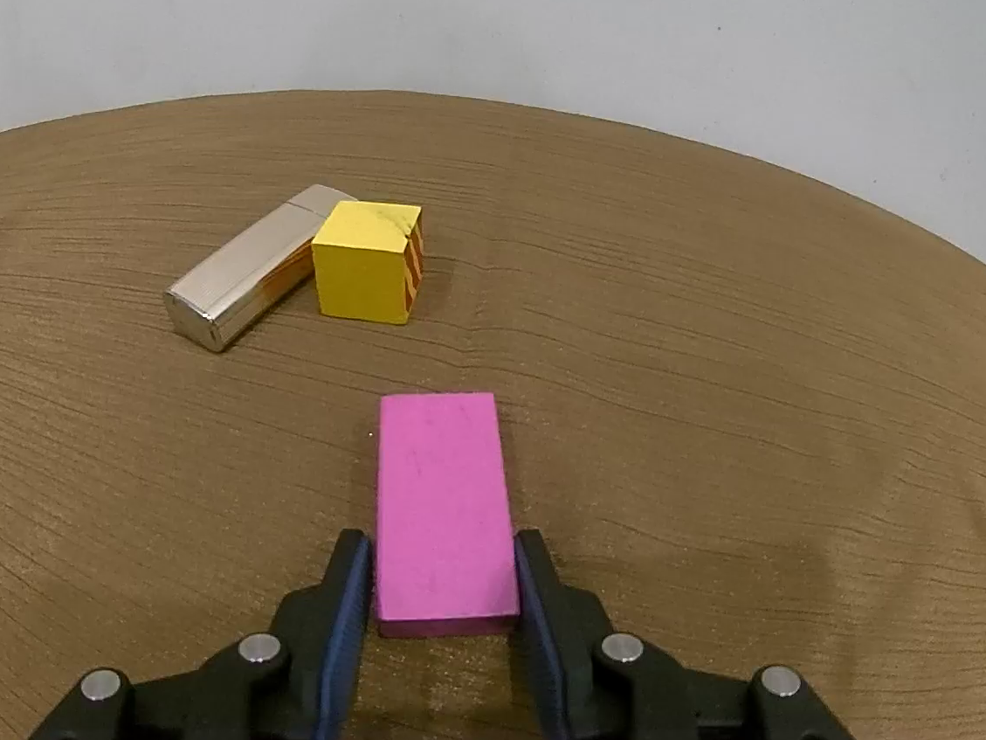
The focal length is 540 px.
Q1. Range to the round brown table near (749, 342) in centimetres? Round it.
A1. 16 centimetres

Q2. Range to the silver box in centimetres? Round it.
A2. 16 centimetres

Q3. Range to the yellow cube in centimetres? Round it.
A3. 16 centimetres

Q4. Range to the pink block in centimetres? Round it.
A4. 12 centimetres

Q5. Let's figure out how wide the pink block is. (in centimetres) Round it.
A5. 3 centimetres

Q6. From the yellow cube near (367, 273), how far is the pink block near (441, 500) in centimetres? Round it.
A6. 7 centimetres

